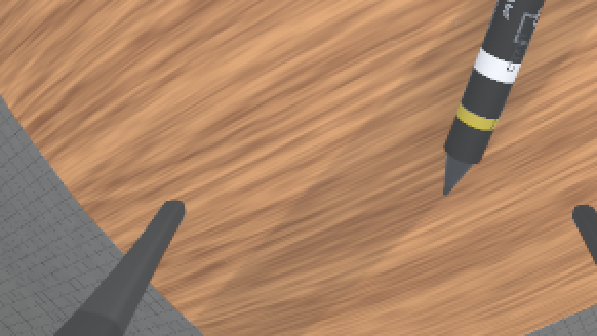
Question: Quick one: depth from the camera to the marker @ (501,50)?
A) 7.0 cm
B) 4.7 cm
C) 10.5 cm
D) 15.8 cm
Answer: D

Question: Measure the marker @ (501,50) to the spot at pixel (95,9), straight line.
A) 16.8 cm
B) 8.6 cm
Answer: A

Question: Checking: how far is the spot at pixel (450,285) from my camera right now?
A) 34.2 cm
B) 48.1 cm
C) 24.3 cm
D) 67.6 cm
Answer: C

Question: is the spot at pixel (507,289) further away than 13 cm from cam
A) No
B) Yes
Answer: B

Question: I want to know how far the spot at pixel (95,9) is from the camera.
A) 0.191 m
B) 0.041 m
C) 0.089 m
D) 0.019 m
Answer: A

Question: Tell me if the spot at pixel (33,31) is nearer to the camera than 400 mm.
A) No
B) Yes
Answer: B

